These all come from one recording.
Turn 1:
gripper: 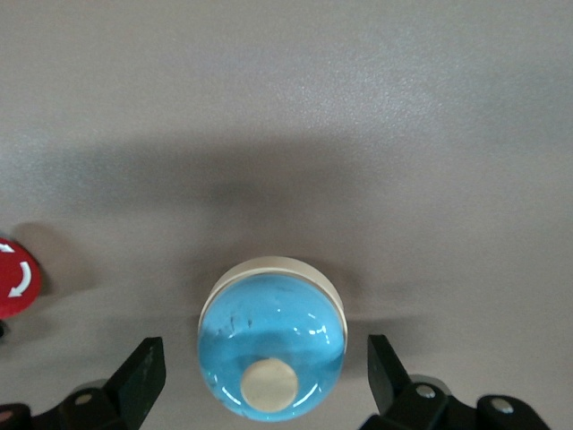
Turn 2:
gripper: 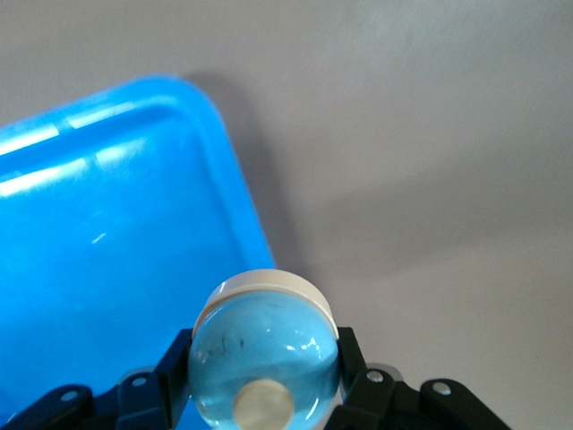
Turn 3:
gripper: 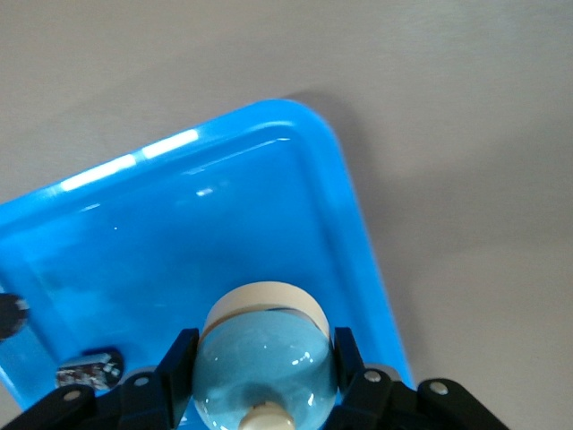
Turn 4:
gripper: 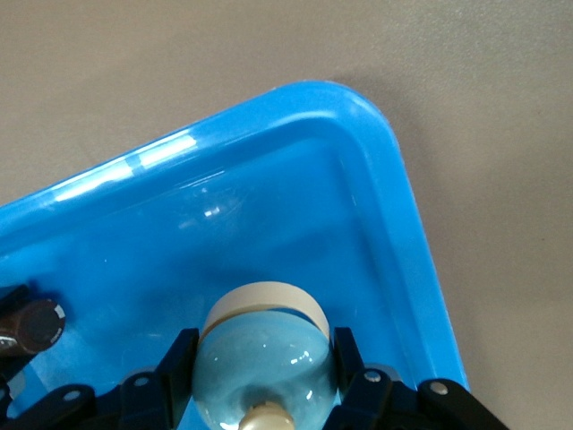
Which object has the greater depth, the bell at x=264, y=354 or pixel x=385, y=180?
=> Pixel x=385, y=180
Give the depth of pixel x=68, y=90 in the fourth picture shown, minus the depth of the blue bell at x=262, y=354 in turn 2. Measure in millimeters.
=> 65 mm
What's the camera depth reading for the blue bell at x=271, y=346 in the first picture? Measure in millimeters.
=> 121 mm
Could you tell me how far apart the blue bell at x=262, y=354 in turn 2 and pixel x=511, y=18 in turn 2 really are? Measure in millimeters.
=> 227 mm
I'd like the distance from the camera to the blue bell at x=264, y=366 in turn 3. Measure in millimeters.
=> 118 mm
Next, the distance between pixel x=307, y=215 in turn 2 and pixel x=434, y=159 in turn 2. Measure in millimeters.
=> 92 mm
